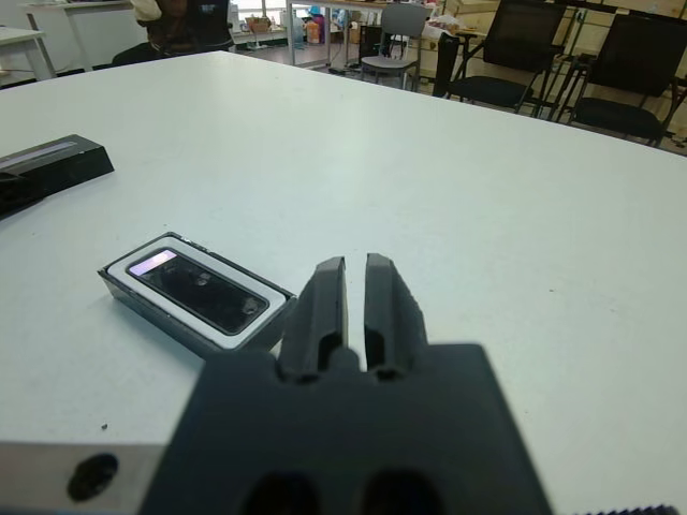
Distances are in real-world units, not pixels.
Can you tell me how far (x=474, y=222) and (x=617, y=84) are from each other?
2170mm

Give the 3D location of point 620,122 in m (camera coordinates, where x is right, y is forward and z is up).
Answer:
(1.344, 1.577, 0.770)

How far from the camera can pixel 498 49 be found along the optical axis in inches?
76.04

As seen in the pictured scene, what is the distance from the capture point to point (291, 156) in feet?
1.161

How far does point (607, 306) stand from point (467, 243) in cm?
9.9

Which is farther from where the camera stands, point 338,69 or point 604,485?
point 338,69

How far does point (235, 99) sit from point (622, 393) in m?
0.577

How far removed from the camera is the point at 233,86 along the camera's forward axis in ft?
1.819

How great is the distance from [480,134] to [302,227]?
12.92 inches

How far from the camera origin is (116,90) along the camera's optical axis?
0.510 metres

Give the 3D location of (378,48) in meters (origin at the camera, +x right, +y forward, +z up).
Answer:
(0.213, 2.816, 2.011)

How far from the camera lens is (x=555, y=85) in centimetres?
190.0

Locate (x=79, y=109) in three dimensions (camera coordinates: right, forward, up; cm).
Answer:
(-37.9, 42.9, 22.9)

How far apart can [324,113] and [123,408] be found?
45.1 centimetres

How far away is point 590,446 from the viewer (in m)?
0.138

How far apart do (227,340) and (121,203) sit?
19.8 cm

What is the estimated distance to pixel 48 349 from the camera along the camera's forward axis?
0.517 ft

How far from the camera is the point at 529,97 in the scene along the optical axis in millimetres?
1923

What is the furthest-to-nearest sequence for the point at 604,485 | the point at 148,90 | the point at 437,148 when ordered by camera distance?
the point at 148,90 > the point at 437,148 > the point at 604,485

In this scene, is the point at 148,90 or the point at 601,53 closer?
the point at 148,90

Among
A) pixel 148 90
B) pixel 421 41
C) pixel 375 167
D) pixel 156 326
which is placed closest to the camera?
pixel 156 326

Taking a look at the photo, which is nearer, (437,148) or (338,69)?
(437,148)

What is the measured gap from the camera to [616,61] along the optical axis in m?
1.642
